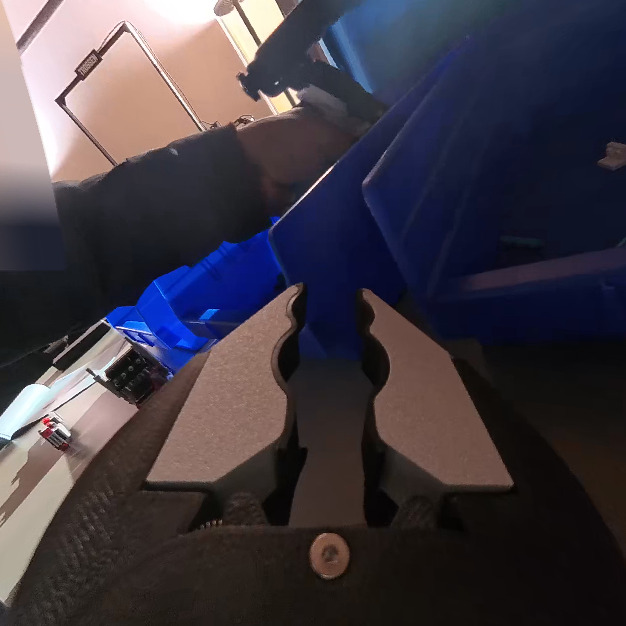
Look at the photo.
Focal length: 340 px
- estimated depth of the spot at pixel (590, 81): 11 inches
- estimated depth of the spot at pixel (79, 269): 11 inches
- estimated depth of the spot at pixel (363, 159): 8 inches
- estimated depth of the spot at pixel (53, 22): 134 inches
